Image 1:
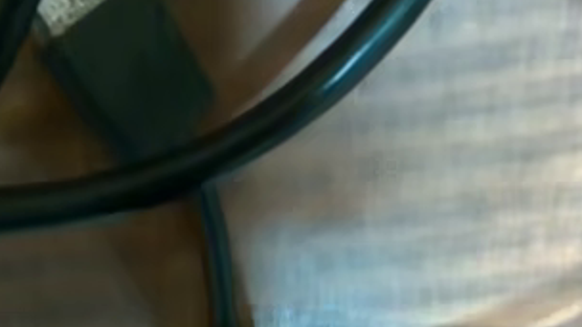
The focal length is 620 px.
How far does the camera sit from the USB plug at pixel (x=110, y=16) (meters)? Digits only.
0.073
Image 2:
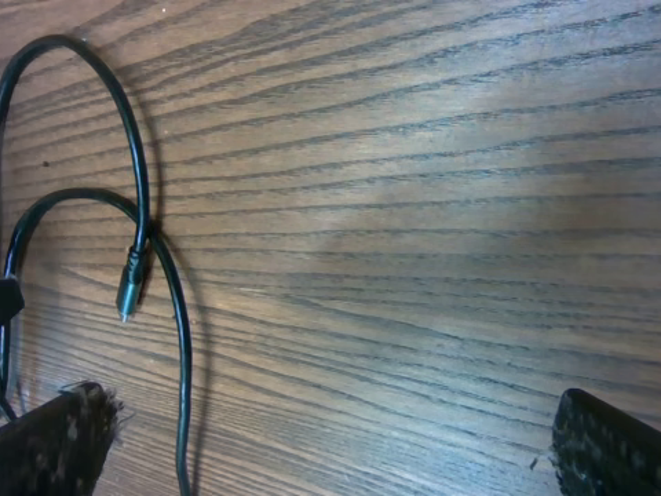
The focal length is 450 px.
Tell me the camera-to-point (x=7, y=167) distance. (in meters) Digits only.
0.231
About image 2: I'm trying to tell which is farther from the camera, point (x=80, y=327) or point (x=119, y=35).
point (x=80, y=327)
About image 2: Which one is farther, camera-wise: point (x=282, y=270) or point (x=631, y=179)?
point (x=282, y=270)
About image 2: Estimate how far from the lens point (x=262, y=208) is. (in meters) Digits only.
0.175
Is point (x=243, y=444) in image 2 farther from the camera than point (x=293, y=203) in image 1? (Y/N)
Y
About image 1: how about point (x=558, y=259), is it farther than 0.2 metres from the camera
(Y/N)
N
